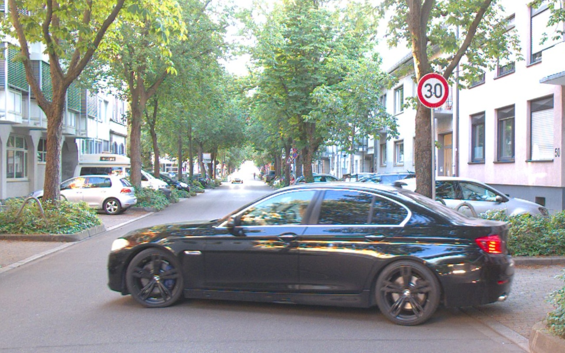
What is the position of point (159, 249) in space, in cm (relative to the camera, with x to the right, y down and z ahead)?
(-139, 80, 834)

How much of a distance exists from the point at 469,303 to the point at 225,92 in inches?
1728

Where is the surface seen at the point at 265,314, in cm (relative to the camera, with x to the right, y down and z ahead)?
(-19, 146, 794)

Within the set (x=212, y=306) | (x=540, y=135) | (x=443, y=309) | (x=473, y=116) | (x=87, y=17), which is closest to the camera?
(x=443, y=309)

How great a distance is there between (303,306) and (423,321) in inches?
62.0

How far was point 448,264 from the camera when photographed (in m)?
7.33

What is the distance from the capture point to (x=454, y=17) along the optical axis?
14.7 meters

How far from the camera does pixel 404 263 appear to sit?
741 centimetres

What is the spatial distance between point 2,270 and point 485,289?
27.7 feet

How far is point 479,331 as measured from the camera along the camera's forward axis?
23.4 ft

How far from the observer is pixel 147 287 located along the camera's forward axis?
8.54m

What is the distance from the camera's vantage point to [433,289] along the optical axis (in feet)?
24.4

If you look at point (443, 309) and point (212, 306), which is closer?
point (443, 309)

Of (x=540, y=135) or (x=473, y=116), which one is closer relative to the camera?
(x=540, y=135)

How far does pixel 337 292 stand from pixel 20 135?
30123 mm

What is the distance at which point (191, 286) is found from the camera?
8407mm

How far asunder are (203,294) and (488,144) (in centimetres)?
2089

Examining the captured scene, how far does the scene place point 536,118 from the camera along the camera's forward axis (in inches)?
898

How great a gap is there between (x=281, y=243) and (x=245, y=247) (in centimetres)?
39

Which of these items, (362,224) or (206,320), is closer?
(206,320)

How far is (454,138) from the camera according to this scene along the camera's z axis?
31.6 m

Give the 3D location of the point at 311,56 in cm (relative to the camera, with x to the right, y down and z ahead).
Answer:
(162, -641, 4002)

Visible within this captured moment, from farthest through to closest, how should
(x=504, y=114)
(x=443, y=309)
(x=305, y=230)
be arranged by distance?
(x=504, y=114) > (x=305, y=230) > (x=443, y=309)
